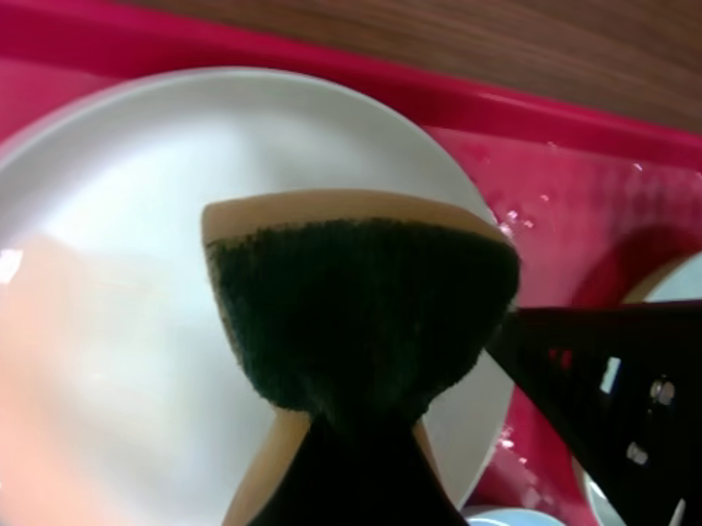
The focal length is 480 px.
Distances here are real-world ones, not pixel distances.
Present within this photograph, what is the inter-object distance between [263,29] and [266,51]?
20 millimetres

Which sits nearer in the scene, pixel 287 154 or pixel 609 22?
pixel 287 154

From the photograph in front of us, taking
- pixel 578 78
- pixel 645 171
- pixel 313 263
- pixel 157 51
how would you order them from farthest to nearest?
1. pixel 645 171
2. pixel 578 78
3. pixel 157 51
4. pixel 313 263

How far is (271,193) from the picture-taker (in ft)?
0.482

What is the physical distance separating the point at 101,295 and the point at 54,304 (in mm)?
11

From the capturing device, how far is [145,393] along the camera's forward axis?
14.5cm

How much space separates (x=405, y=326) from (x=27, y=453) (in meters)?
0.119

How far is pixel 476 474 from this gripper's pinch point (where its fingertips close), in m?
0.095

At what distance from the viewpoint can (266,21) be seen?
150mm

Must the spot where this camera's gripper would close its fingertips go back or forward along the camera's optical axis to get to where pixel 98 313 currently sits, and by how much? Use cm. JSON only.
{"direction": "forward", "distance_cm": 4.0}

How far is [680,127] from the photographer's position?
24.7 centimetres

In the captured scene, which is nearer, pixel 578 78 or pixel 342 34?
pixel 342 34

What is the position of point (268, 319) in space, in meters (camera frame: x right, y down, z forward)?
(-0.014, 0.009, 0.079)

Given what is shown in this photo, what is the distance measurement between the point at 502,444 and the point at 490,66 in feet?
0.560

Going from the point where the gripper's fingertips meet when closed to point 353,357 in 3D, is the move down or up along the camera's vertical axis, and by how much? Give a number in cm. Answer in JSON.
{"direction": "up", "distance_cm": 1.8}

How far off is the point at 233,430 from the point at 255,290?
0.098 meters

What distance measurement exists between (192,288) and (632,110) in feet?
0.725

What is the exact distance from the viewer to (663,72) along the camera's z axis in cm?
23.4

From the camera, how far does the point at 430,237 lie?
8.1cm

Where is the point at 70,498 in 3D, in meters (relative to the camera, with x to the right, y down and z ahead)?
(-0.082, 0.069, 0.139)

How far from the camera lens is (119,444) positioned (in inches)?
5.64

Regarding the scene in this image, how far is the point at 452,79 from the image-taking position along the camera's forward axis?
0.164 m

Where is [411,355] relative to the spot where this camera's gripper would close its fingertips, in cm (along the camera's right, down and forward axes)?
(0.9, -1.8, -1.2)

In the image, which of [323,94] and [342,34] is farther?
[342,34]

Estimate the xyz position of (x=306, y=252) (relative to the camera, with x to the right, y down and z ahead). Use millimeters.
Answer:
(-7, -2, 78)

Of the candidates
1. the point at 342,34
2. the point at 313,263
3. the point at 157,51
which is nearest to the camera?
the point at 313,263

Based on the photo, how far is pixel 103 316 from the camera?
13.6 cm
